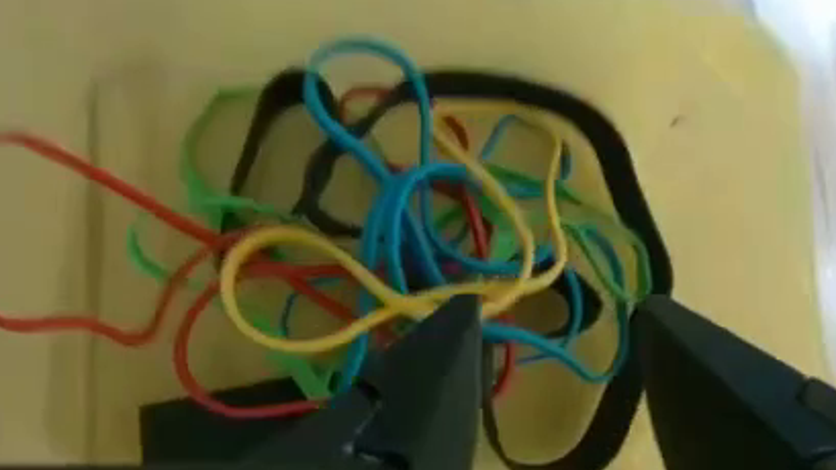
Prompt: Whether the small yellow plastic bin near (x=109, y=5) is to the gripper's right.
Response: No.

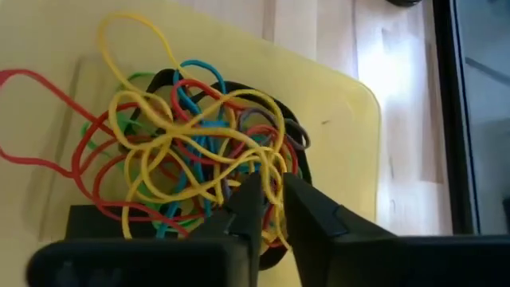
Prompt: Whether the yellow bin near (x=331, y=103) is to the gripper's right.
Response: Yes.

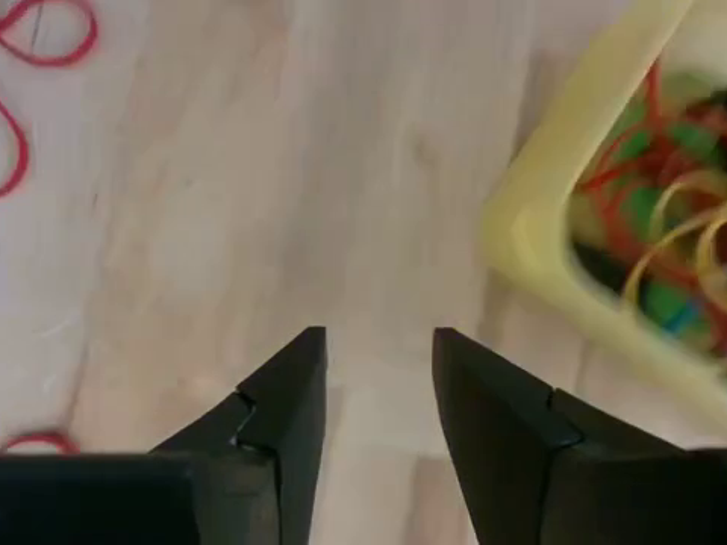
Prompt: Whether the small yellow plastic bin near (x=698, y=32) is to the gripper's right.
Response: Yes.

